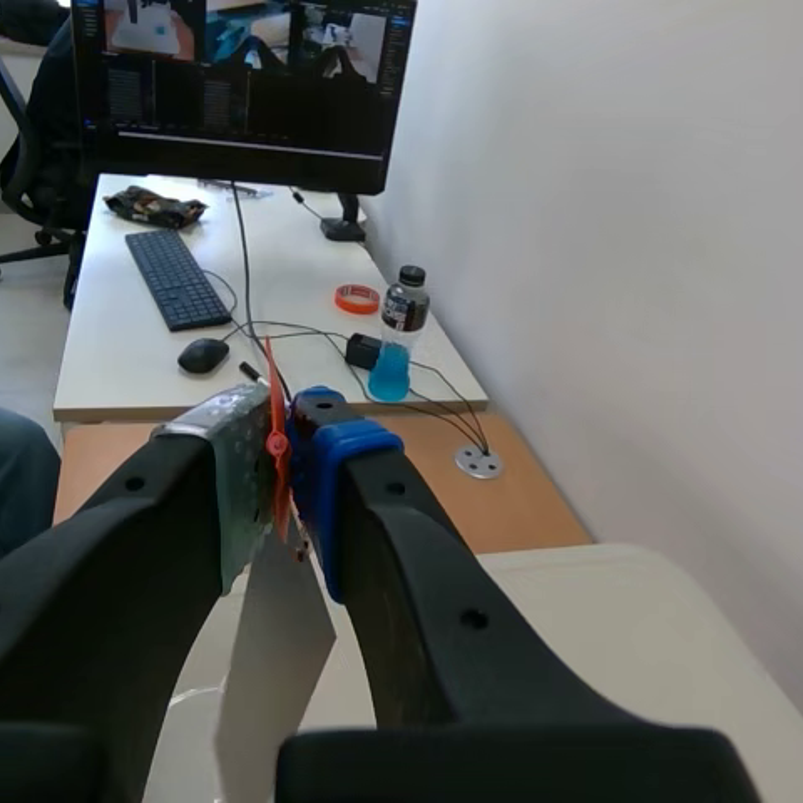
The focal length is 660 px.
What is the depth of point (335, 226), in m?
1.587
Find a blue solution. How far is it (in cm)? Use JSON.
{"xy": [388, 383], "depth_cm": 106.9}
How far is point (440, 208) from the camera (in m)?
1.337
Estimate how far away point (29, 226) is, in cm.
303.0
